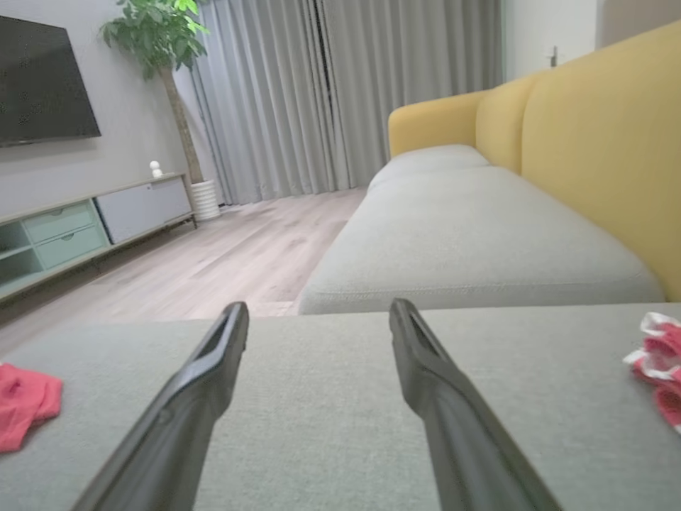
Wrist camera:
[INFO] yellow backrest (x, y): [640, 142]
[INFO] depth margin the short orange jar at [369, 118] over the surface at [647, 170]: not in this picture
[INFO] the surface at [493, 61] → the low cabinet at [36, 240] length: 11.8 ft
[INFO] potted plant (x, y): [158, 28]
